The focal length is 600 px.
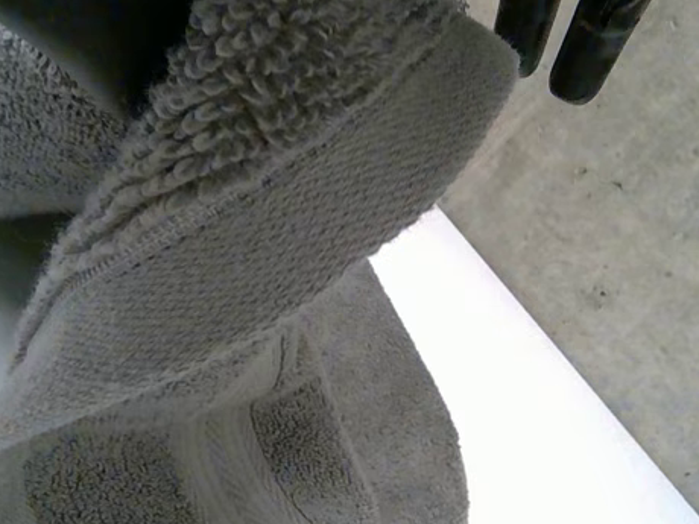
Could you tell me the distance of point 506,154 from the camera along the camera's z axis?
707 mm

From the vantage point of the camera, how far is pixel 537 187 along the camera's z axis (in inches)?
27.16

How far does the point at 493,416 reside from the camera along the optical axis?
1.554ft

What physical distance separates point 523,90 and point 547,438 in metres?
0.40

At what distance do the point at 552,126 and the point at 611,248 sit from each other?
0.15 metres

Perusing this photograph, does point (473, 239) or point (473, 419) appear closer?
point (473, 419)

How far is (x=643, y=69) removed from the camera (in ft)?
2.04

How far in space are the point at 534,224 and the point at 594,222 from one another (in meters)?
0.07

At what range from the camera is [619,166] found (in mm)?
641

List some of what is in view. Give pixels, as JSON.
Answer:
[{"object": "towel", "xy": [268, 224]}]

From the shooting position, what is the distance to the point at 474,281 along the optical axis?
0.66 metres

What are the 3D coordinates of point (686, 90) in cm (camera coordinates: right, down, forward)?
(34.2, -17.5, 60.3)

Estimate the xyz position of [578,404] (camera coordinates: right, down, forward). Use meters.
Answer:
(0.228, 0.142, 0.607)

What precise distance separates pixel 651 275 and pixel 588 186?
0.376ft

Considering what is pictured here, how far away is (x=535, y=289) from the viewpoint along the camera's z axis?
0.70 meters

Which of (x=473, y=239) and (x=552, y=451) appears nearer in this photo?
(x=552, y=451)

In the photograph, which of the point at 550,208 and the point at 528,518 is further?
the point at 550,208

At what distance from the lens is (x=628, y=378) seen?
2.120 feet
